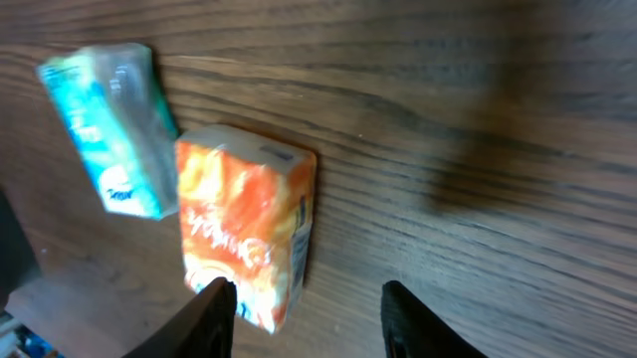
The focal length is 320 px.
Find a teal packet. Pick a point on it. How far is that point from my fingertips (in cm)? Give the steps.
Where the fingertips would meet: pixel (315, 296), depth ≈ 9.5 cm
Teal packet: pixel (101, 84), depth ≈ 12.2 cm
Ahead = object depth - fingertip depth = 12.2 - 9.5 = 2.7 cm
Right of the fingertips ≈ -8.2 cm
Down from the fingertips ≈ -7.1 cm
Straight-line distance = √(ahead² + right² + down²) = √(2.7² + (-8.2)² + (-7.1)²) = 11.2 cm
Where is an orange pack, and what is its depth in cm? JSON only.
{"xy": [246, 173], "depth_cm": 10.9}
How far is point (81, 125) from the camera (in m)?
0.139
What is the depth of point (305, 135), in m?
0.122
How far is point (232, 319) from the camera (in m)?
0.084
